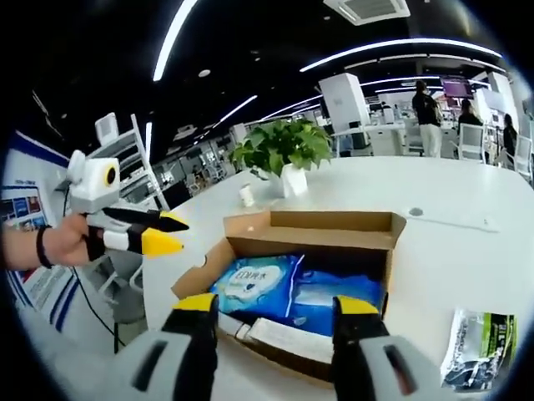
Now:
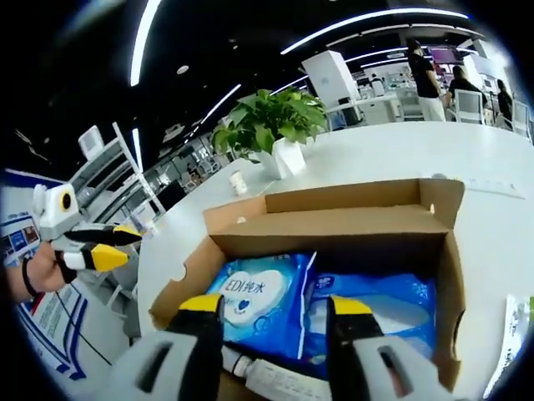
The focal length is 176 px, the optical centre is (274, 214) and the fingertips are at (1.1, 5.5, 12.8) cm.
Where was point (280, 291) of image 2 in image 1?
[277, 278]
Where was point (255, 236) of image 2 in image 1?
[262, 241]
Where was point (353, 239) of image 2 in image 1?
[331, 249]
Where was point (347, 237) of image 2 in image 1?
[327, 247]
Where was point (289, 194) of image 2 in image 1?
[290, 213]
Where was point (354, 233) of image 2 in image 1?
[332, 245]
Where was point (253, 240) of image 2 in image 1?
[260, 243]
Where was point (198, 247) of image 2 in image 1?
[217, 244]
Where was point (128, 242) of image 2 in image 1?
[171, 230]
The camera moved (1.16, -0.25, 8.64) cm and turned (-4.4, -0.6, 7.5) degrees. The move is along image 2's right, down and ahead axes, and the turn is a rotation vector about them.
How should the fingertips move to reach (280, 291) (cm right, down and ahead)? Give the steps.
Match in image 1: (277, 278)
Lens distortion: small
Corrected for the turn = (277, 278) rotated by (4.4, 0.6, -7.5) degrees = (286, 262)
Disparity in y = 262 - 291 = -29 px
Pixels from centre = 262 - 214 = 48 px
Depth = (focal length · move down - pixels from centre · move ahead) / disparity = (176 · (-0.25) - 48 · 8.64) / (-29) = (-44 - 414.72) / (-29) = -458.72 / (-29) = 15.8 cm
Right of the camera ≈ 0.6 cm
Down from the camera ≈ 7.4 cm
From the fingertips = (right, down, depth) - fingertips = (0.6, 7.4, 15.8) - (1.1, 5.5, 12.8) = (-0.5, 1.9, 3.0) cm
Between the fingers? no
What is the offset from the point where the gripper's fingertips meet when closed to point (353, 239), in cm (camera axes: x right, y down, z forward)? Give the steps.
Match in image 1: (331, 249)
Lens distortion: too large to triangulate
Estimated depth ≈ 13.6 cm
Right of the camera ≈ 6.6 cm
Down from the camera ≈ 2.0 cm
From the fingertips = (right, down, depth) - fingertips = (6.6, 2.0, 13.6) - (1.1, 5.5, 12.8) = (5.5, -3.5, 0.8) cm
Between the fingers? no
